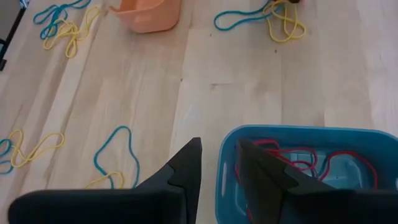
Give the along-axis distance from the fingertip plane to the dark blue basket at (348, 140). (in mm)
It's 71 mm.
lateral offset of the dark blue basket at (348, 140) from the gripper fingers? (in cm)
For the dark blue basket at (348, 140): 13 cm right.
